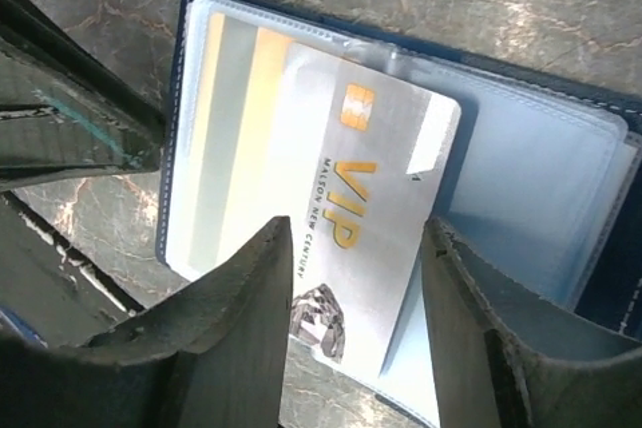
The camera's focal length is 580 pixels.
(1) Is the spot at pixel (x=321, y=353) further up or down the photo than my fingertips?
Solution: down
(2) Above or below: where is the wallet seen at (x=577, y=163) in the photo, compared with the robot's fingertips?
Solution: above
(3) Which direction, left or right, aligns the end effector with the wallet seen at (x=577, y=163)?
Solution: right
